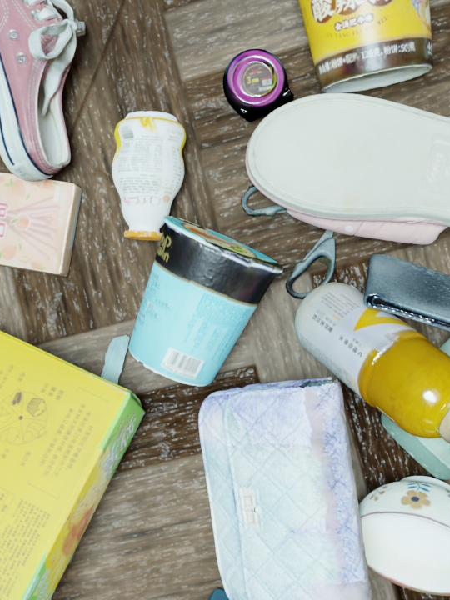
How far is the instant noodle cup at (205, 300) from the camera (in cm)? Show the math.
Opposite edges: (229, 237), (167, 379)
Physical size ≈ 13.2 cm
Size in the image = √((229 − 167)² + (379 − 237)²) = 155 px
Focal length ≈ 760 px
Depth = focal length × physical size ÷ size in the image = 760 × 13.2 ÷ 155 = 64.7 cm
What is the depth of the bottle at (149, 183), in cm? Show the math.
Opposite edges: (150, 110), (144, 240)
Physical size ≈ 11.4 cm
Size in the image = √((150 − 144)² + (240 − 110)²) = 130 px
Depth = focal length × physical size ÷ size in the image = 760 × 11.4 ÷ 130 = 66.6 cm
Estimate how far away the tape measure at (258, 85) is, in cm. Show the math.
Opposite edges: (237, 55), (270, 112)
Physical size ≈ 5.9 cm
Size in the image = √((270 − 237)² + (112 − 55)²) = 66 px
Depth = focal length × physical size ÷ size in the image = 760 × 5.9 ÷ 66 = 67.9 cm
